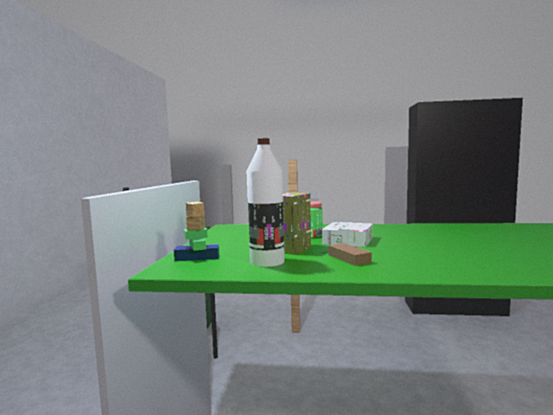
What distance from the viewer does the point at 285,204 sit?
3.151 ft

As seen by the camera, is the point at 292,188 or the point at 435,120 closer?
the point at 292,188

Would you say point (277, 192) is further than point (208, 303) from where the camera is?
No

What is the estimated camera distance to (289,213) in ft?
3.142

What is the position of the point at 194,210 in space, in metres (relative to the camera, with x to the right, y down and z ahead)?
(-0.213, 0.008, 0.924)

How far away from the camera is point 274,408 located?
1692mm

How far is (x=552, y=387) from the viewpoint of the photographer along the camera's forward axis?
5.877ft

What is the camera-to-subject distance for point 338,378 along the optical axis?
191.5 centimetres

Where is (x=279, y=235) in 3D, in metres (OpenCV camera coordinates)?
(0.007, 0.069, 0.871)

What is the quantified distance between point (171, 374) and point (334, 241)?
0.710 m

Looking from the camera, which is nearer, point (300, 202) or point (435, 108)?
point (300, 202)

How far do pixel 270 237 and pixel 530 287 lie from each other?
0.548 metres

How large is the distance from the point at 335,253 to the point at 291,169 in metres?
1.422

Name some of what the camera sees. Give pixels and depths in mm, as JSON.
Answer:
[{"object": "block", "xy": [194, 209], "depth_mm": 924}, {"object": "box", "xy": [347, 233], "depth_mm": 1046}]

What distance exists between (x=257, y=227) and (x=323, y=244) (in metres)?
0.299

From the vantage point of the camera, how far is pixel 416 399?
1728mm

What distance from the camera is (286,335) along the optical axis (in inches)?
94.83

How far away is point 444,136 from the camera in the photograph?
2490mm
